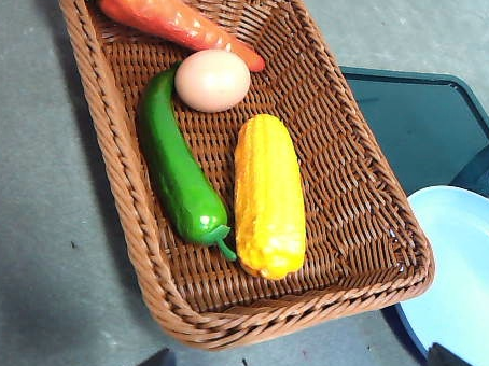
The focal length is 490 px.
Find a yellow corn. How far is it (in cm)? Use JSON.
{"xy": [270, 198], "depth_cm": 30.7}
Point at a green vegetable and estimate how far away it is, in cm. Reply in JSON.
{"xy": [178, 171], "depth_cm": 30.7}
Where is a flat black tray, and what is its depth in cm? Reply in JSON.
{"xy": [414, 124], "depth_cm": 51.5}
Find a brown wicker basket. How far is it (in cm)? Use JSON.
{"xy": [102, 144], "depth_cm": 26.6}
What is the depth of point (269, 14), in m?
0.426
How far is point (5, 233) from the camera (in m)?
0.282
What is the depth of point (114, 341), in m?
0.280
